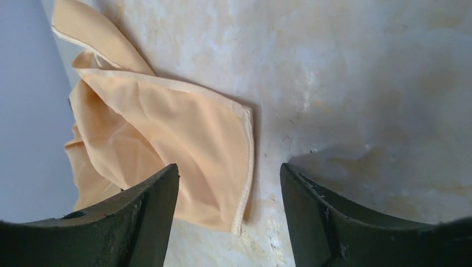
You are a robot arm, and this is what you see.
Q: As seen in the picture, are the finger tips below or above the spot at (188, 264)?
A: Above.
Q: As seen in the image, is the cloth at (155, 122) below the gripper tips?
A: No.
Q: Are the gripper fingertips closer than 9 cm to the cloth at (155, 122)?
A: No.
